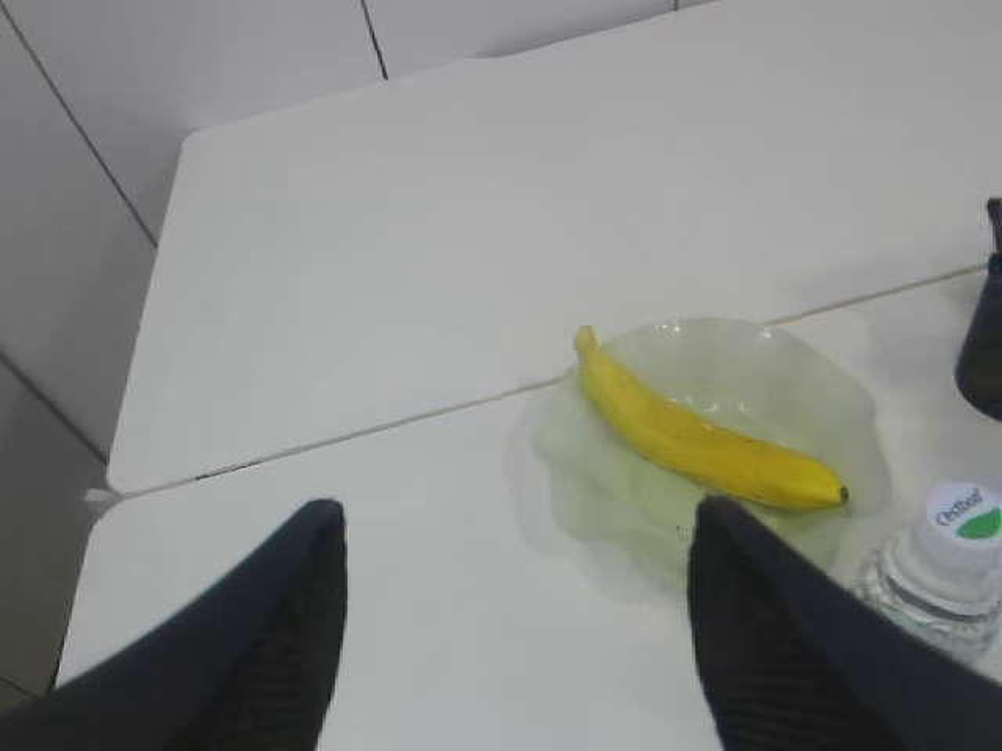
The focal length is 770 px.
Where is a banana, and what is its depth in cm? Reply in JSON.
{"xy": [731, 462], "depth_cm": 50.5}
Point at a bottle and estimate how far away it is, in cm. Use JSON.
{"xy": [930, 579], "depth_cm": 32.0}
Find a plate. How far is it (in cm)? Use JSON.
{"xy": [749, 376], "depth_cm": 56.1}
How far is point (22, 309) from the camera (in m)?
1.228
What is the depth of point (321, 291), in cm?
77.1
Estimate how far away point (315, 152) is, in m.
0.968
